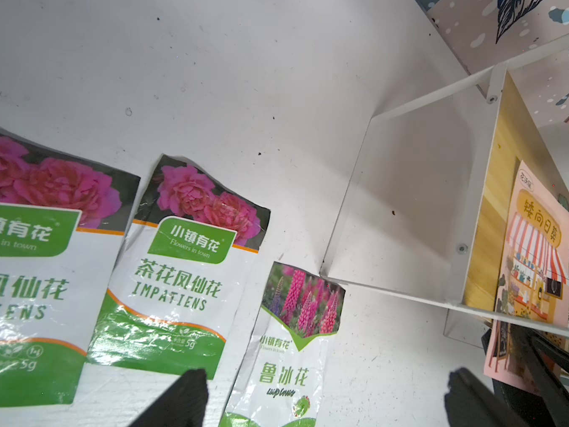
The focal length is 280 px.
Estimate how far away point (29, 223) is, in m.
0.175
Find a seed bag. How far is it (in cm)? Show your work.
Pixel: (30, 208)
Endpoints: (33, 144), (33, 404)
Span in pixels = 404 − 144 = 260 px
Real span ≈ 15.2 cm
Depth = focal length × real span ÷ span in pixels = 280 × 15.2 ÷ 260 = 16.4 cm
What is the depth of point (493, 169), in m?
0.224
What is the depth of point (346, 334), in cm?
33.8
